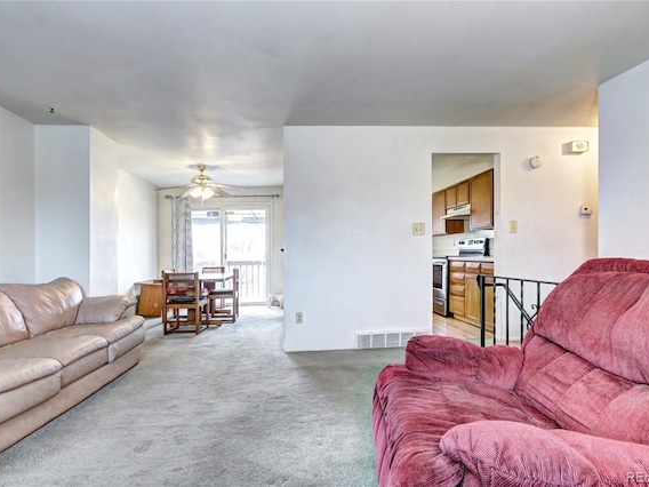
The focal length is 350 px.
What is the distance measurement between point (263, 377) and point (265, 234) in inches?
169

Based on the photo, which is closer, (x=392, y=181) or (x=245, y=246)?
(x=392, y=181)

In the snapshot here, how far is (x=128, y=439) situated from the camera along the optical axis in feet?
6.36

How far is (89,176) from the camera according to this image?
3543mm

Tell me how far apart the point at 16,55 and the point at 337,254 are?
278 centimetres

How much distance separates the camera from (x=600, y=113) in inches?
105

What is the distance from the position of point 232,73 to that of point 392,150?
71.2 inches

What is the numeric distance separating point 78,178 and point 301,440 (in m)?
3.31

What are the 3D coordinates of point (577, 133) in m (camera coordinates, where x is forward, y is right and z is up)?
(3.60, 2.67, 1.16)

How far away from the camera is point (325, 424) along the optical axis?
2.05 m

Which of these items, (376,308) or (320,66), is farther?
(376,308)

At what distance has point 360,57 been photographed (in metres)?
2.23

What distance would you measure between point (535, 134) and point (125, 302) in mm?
4357

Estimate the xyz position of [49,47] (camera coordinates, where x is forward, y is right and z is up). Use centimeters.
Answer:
(213, -164, 117)

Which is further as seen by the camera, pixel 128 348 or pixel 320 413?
pixel 128 348

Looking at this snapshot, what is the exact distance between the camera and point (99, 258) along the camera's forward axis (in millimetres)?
3689

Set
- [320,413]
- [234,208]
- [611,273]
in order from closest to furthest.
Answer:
[611,273]
[320,413]
[234,208]

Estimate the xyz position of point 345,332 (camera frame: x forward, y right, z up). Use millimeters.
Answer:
(3606, 221, -917)

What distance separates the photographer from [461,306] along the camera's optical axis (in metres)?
4.67

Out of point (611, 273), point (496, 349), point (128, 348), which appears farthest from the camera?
point (128, 348)

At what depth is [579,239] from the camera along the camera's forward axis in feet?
11.8

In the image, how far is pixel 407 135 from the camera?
3618 millimetres

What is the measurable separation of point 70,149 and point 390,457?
399cm
